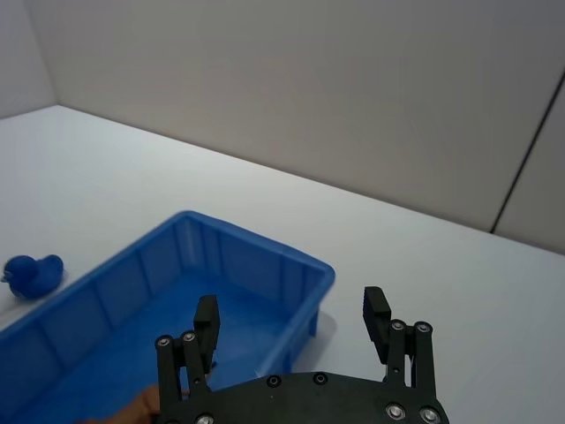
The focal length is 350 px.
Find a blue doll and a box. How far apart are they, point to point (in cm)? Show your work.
Blue doll: at (30, 276), depth ≈ 34.1 cm
Box: at (255, 255), depth ≈ 33.5 cm
Gap across the image ≈ 22.5 cm
Depth gap = 34.1 - 33.5 = 0.6 cm
Straight-line distance = √(gap across the image² + depth gap²) = √(22.5² + 0.6²) = 22.5 cm
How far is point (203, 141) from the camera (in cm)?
66.2
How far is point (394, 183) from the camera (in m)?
0.506
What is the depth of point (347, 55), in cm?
45.3
